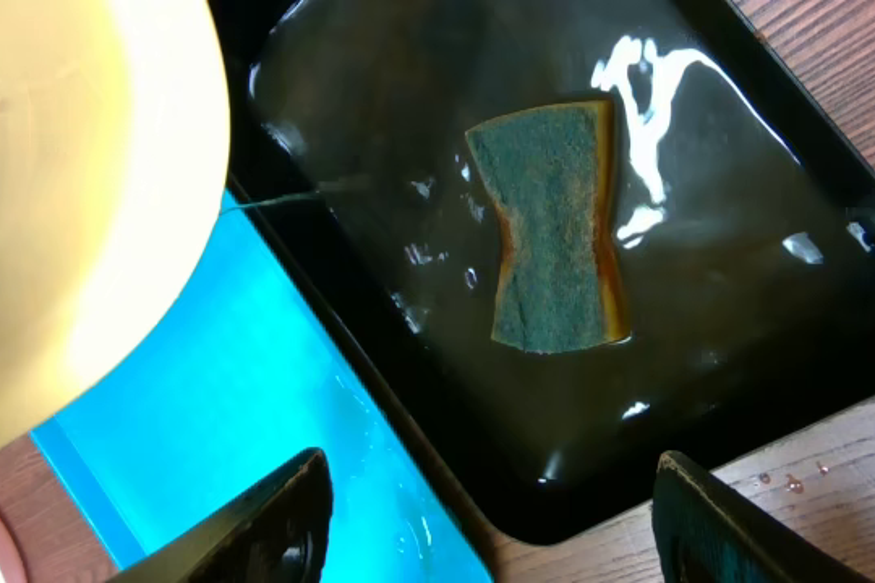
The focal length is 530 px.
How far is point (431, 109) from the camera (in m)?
0.230
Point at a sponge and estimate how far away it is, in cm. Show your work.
Pixel: (546, 229)
Edge pixels: (537, 107), (567, 350)
Span in the image = √((567 − 537)² + (350 − 107)²) = 245 px
Physical span ≈ 9.2 cm
Distance from the camera = focal length × physical span / span in the image = 530 × 9.2 / 245 = 19.9 cm
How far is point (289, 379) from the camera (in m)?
0.303
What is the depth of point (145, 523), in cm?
39.3
